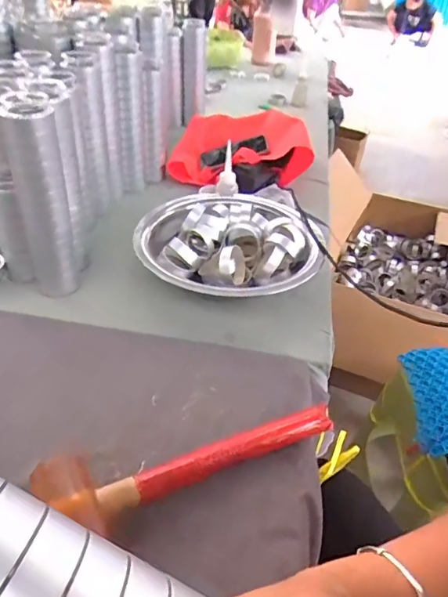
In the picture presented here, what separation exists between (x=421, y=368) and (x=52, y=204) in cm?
71.9

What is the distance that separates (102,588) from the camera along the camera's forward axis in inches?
7.16

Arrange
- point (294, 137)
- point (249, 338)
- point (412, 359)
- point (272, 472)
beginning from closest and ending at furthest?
point (272, 472), point (249, 338), point (412, 359), point (294, 137)

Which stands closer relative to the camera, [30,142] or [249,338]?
[30,142]

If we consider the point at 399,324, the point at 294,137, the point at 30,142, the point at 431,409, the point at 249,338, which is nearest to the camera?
the point at 30,142

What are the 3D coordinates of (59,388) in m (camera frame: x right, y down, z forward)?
(-0.209, 0.114, 0.586)

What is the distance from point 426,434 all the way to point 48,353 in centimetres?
64.5

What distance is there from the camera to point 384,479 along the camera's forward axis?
3.992 feet

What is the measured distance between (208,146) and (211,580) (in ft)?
2.997

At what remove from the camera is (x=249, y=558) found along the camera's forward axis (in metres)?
0.430

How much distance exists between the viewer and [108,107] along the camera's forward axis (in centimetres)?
81.4

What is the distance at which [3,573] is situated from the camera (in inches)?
6.61

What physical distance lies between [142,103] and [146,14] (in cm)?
15.7

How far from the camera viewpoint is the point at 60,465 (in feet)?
1.488

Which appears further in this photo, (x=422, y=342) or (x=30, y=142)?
(x=422, y=342)

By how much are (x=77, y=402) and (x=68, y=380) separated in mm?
34

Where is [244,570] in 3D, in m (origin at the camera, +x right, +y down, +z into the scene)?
(0.019, 0.248, 0.422)

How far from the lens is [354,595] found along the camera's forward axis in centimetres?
30.3

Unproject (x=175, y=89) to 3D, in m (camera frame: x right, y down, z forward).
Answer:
(-0.120, -0.512, 1.135)

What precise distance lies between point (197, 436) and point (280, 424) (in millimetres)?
102

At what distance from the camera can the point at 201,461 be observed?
0.469m

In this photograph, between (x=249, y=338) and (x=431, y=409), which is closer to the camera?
(x=249, y=338)

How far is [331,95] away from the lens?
6.051 feet
